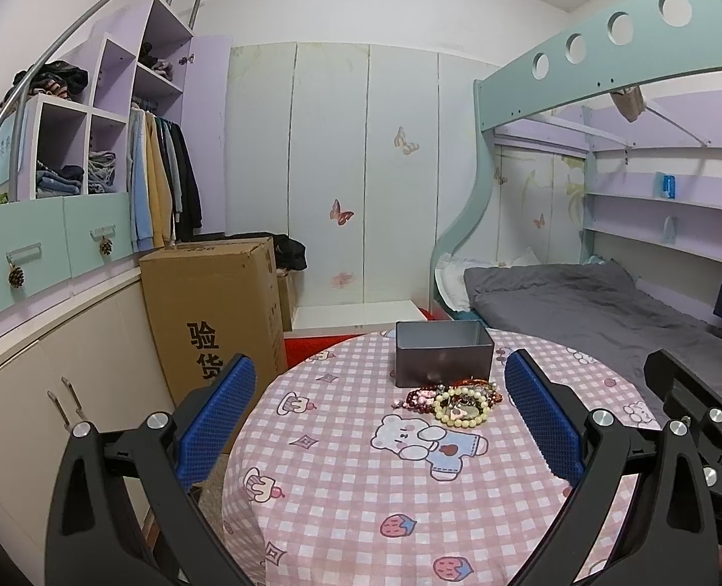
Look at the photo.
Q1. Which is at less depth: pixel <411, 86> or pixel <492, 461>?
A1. Pixel <492, 461>

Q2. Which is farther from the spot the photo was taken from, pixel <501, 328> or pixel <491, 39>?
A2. Pixel <491, 39>

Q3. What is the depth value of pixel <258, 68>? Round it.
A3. 1.3 metres

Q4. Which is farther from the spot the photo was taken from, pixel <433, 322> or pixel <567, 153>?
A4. Pixel <567, 153>

